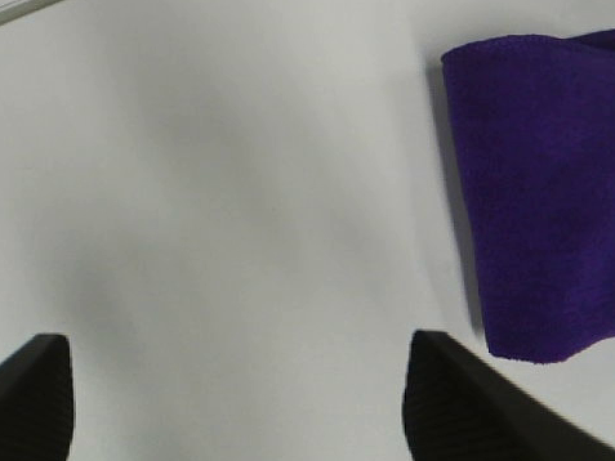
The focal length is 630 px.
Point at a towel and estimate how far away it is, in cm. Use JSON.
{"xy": [549, 188], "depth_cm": 26.6}
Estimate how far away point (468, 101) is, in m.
0.260
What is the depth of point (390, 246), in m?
0.268
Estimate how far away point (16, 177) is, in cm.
25.9
